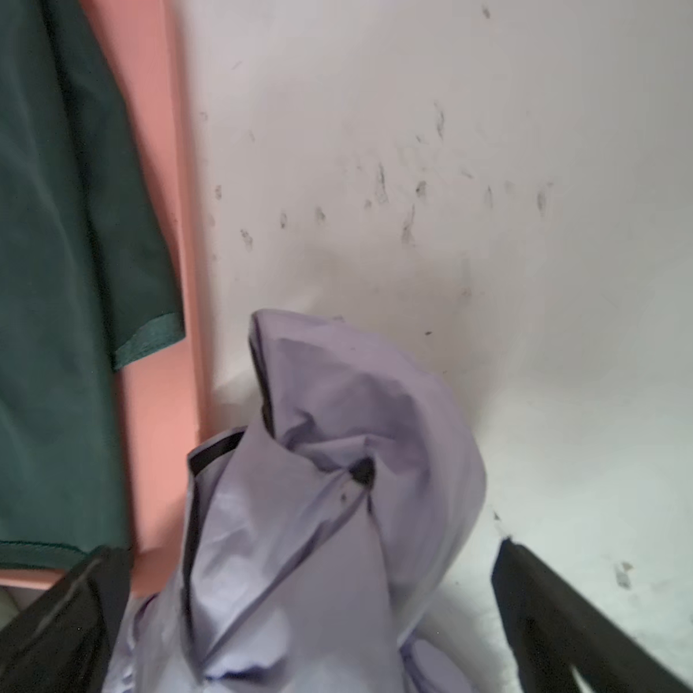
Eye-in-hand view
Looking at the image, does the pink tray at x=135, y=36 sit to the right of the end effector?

No.

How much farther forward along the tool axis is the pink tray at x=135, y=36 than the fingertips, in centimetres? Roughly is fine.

15 centimetres.

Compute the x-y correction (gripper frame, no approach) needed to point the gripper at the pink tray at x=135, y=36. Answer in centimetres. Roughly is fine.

You'd move 8 centimetres left and 13 centimetres up.

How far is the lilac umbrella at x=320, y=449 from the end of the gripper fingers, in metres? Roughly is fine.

Something like 0.03 metres.

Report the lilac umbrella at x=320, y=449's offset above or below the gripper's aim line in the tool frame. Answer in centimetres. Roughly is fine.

Move 2 centimetres up.

